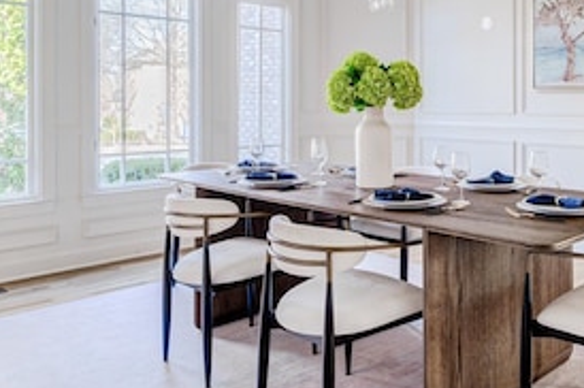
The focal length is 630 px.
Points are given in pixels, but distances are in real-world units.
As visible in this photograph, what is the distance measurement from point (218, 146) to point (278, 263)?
327cm

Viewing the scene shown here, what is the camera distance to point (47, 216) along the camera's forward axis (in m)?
4.93

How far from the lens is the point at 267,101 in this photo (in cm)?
587

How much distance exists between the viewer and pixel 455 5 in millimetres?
5497

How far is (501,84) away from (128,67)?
303 cm

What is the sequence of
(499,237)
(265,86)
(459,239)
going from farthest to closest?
(265,86), (459,239), (499,237)

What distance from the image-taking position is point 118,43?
5.05 metres

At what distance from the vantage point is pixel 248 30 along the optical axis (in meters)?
5.67

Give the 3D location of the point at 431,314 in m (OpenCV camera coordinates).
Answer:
(0.50, 0.42, 2.25)

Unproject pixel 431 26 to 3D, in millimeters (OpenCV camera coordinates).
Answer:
(1330, -1594, 5746)

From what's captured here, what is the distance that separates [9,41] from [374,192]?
10.3 feet

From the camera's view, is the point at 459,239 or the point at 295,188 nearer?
the point at 459,239

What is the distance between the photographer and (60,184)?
4.95 meters

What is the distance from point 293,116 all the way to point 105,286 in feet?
7.43

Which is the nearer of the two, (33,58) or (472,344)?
(472,344)

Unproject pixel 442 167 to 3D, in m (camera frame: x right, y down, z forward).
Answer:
(0.76, -0.13, 3.11)

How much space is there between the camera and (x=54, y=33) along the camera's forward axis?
15.6 feet

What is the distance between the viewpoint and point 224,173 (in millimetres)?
3683

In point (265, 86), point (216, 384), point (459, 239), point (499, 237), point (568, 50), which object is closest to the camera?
point (499, 237)

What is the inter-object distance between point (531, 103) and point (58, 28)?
3.64 m

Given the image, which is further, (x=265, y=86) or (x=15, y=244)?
(x=265, y=86)

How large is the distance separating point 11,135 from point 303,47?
249 cm

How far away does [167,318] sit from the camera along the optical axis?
10.7ft
